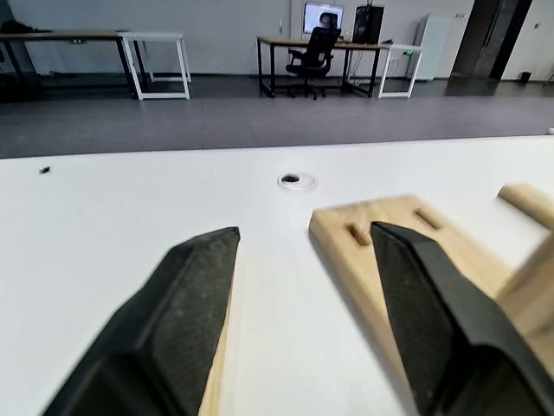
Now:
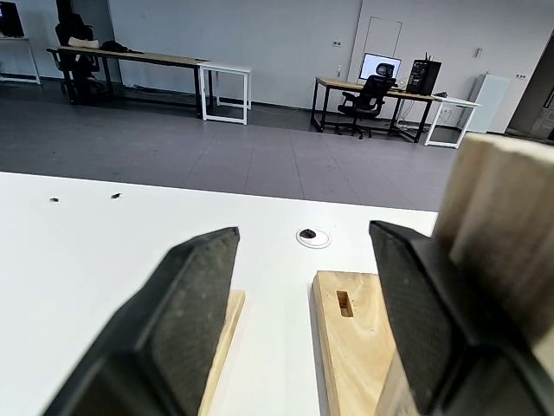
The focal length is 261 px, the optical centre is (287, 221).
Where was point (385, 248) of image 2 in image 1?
on the gripper
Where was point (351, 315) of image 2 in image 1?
[366, 243]
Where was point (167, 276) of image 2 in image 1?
on the gripper
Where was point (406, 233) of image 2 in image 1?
on the gripper
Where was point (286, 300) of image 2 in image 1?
[285, 247]
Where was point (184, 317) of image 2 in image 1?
on the gripper
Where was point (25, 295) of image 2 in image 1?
out of view
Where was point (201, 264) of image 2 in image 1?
on the gripper
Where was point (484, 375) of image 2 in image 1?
on the gripper
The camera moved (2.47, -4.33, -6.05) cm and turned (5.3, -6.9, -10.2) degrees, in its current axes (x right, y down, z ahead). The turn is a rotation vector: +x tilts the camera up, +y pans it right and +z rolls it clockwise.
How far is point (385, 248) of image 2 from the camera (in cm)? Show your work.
Match in image 1: it moves with the camera, so can't triangulate
Depth ≈ 8.2 cm
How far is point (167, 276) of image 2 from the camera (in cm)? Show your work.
Match in image 1: it moves with the camera, so can't triangulate
Depth ≈ 6.2 cm
